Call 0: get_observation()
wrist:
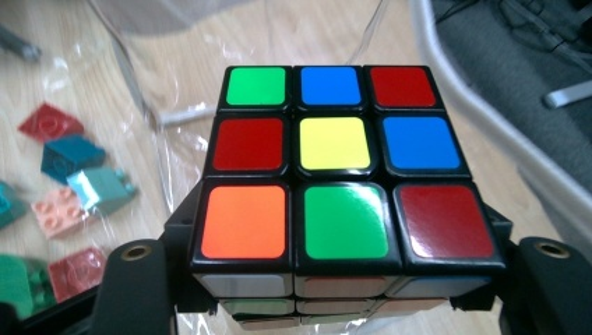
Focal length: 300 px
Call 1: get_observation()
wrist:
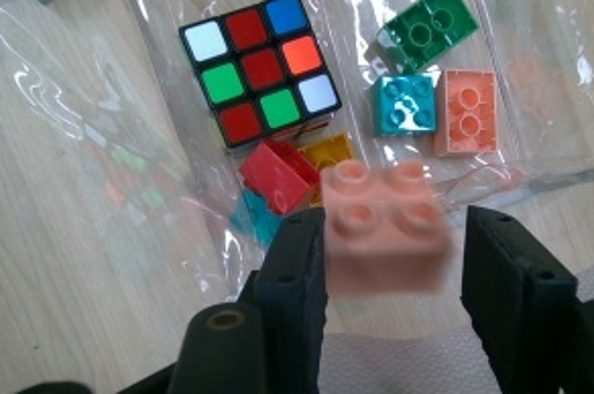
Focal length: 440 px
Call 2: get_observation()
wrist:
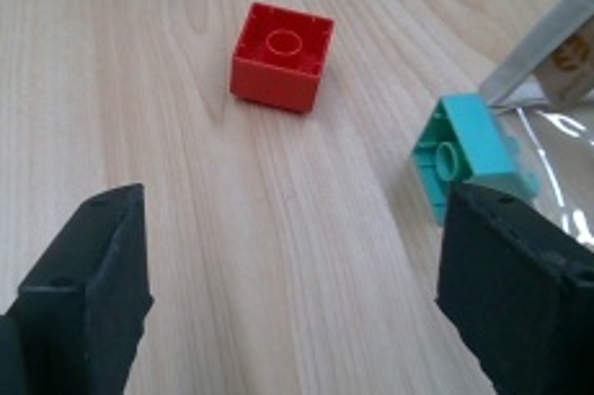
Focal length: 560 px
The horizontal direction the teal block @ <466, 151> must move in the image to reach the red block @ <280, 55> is left.
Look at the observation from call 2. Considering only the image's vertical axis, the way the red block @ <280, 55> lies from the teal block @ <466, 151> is up.
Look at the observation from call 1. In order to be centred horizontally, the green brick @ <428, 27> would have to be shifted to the left.
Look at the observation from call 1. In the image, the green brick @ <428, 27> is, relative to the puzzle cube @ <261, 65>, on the right.
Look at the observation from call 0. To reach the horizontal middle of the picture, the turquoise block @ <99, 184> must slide right.
